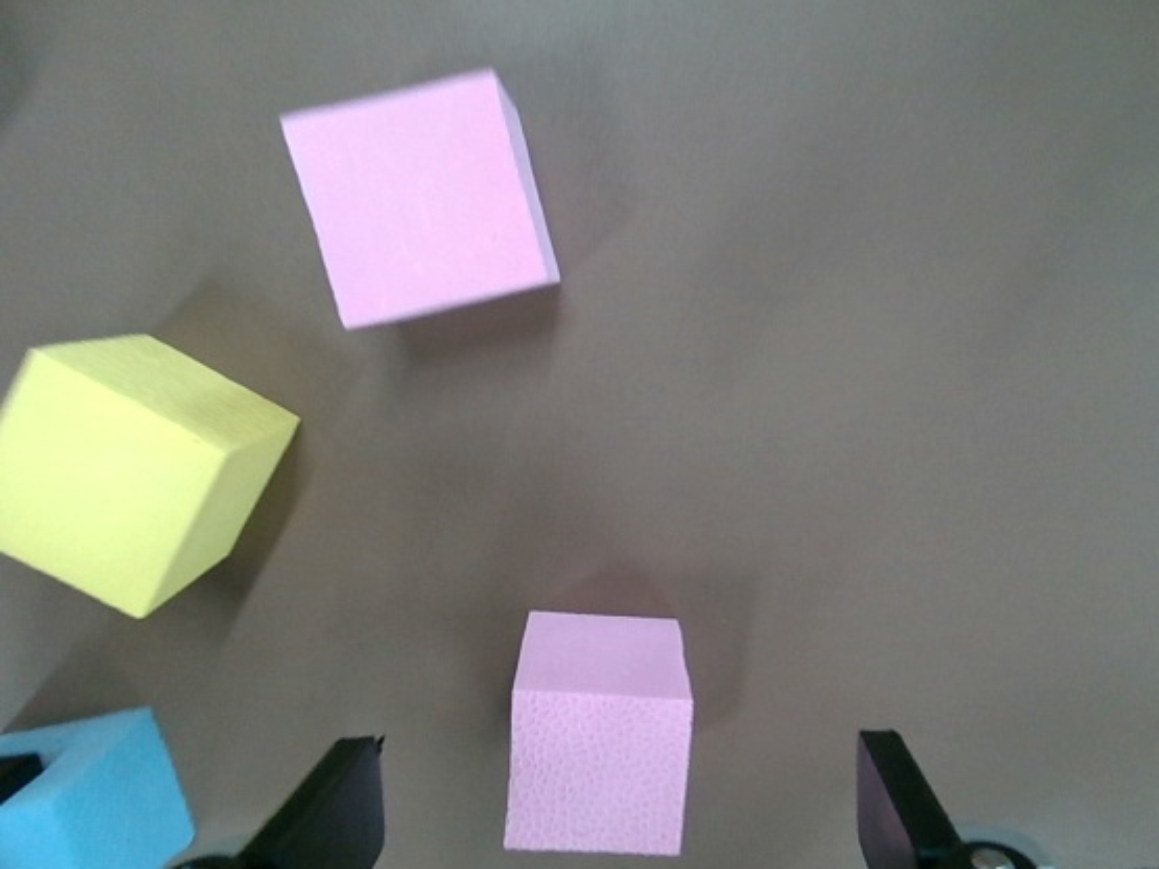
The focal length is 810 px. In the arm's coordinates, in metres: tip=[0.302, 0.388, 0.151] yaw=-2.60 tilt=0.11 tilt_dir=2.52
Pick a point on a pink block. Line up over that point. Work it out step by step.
Pink block: pixel (414, 176)
Going straight down, the gripper lands at: (624, 522)
Offset right in the picture: about -0.056 m
Offset up in the picture: about 0.121 m
Picture right, in the arm's axes = (cos(yaw), sin(yaw)) = (cos(-2.60), sin(-2.60)) = (-0.857, -0.516)
Picture up, in the arm's axes = (-sin(yaw), cos(yaw)) = (0.516, -0.857)
Move = offset right * picture right + offset up * picture up = -0.056 * (-0.857, -0.516) + 0.121 * (0.516, -0.857) = (0.110, -0.075) m
Goal = tip + move = (0.302, 0.388) + (0.110, -0.075) = (0.412, 0.313) m
Distance to move = sqrt(0.110^2 + (-0.075)^2) = 0.133 m
Lined up to begin with (within 0.02 m)? 0.133 >= 0.02, so no
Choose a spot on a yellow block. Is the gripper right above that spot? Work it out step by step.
Yellow block: pixel (140, 458)
Going straight down, the gripper lands at: (624, 522)
Offset right in the picture: about -0.140 m
Offset up in the picture: about 0.043 m
Picture right, in the arm's axes = (cos(yaw), sin(yaw)) = (cos(-2.60), sin(-2.60)) = (-0.857, -0.516)
Picture up, in the arm's axes = (-sin(yaw), cos(yaw)) = (0.516, -0.857)
Move = offset right * picture right + offset up * picture up = -0.140 * (-0.857, -0.516) + 0.043 * (0.516, -0.857) = (0.142, 0.035) m
Goal = tip + move = (0.302, 0.388) + (0.142, 0.035) = (0.444, 0.423) m
Distance to move = sqrt(0.142^2 + 0.035^2) = 0.146 m
Lined up (within 0.02 m)? 0.146 >= 0.02, so no
